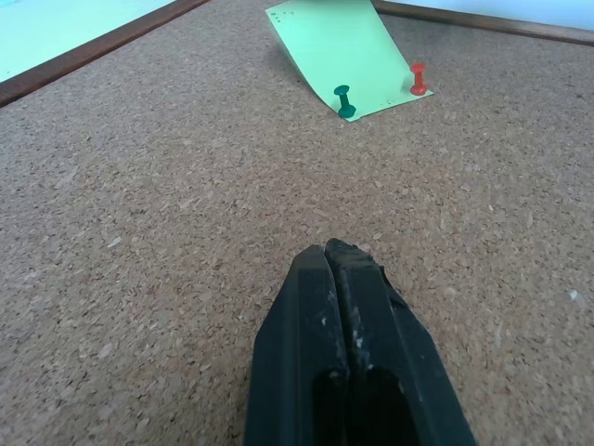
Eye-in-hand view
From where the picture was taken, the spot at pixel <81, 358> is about 9.0 cm away.
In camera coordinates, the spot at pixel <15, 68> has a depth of 20.0 cm.
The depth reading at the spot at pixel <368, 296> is 6.9 cm.
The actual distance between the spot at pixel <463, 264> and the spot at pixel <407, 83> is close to 10.9 cm.
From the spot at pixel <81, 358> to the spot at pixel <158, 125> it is 10.1 cm.
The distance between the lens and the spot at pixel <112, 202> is 12.6 cm.
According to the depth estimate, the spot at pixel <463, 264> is 10.6 cm from the camera.
